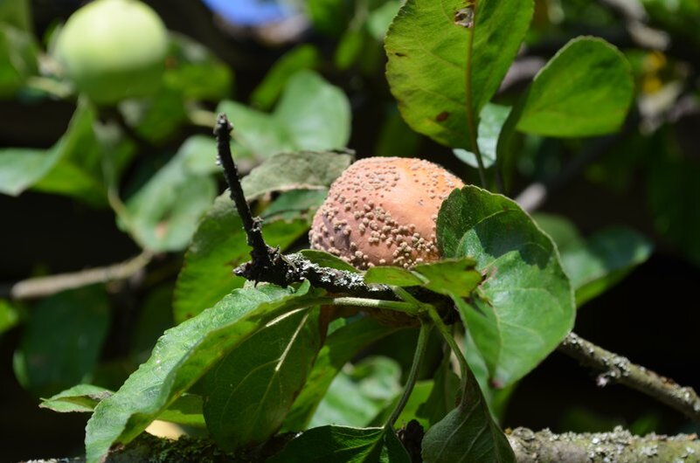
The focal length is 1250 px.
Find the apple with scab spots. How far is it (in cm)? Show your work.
Location: (384, 215)
Opposite edges: (340, 257), (438, 166)
Size in pixels = √((438 − 340)² + (257 − 166)²) = 134 px
Physical size ≈ 4.4 cm
Distance from the camera = focal length × physical size / size in pixels = 1250 × 4.4 / 134 = 41.0 cm
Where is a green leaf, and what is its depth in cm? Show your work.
Location: (508, 282)
Opposite edges: (473, 186), (536, 364)
Size in pixels = √((536 − 473)² + (364 − 186)²) = 189 px
Physical size ≈ 5.3 cm
Distance from the camera = focal length × physical size / size in pixels = 1250 × 5.3 / 189 = 35.1 cm
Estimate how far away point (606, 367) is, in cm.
42.6
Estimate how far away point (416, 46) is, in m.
0.414
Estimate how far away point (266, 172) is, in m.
0.459
